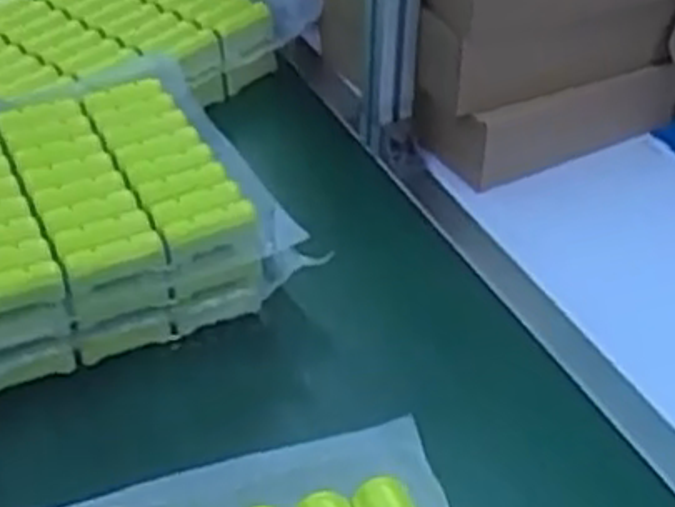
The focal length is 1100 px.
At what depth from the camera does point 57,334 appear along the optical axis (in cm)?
84.2

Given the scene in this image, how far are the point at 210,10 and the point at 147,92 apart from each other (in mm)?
248

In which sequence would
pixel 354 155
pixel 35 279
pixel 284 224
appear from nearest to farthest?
pixel 35 279 < pixel 284 224 < pixel 354 155

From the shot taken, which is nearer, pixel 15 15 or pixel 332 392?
pixel 332 392

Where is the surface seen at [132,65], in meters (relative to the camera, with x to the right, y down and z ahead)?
(-0.208, -0.190, 1.117)

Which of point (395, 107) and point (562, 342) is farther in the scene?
point (395, 107)

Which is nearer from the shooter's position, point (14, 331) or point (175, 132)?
point (14, 331)

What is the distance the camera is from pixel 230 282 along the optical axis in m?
0.906

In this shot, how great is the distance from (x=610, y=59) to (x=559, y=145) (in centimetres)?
9.7

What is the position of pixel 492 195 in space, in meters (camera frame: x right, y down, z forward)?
(0.152, -0.056, 1.085)

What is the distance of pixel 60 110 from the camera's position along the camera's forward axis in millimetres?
1013

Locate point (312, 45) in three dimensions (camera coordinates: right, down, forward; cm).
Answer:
(-3.0, -24.4, 130.7)

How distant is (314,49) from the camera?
1.299 metres

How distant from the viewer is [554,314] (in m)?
0.956

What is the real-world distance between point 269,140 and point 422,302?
0.989 feet

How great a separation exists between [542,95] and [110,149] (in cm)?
42.9

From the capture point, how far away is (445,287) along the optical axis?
0.973 m

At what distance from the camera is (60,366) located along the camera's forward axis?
865 mm

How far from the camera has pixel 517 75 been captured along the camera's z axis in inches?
42.45

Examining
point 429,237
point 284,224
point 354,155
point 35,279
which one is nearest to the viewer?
point 35,279

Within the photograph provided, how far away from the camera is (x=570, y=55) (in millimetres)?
1084

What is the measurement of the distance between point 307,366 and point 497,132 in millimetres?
310

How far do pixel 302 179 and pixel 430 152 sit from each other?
0.132m
